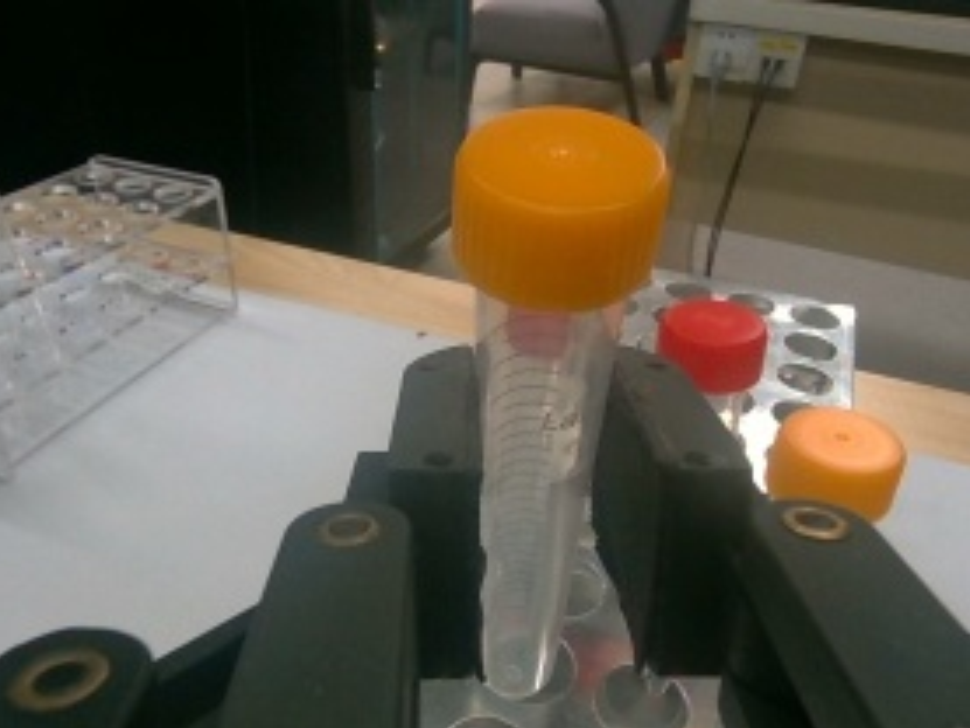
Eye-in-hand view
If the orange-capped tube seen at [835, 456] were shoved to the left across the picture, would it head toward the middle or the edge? the middle
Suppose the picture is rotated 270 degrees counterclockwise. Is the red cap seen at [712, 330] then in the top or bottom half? bottom
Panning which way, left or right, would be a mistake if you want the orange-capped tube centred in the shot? left
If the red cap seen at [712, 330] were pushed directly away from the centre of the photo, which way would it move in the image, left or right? right
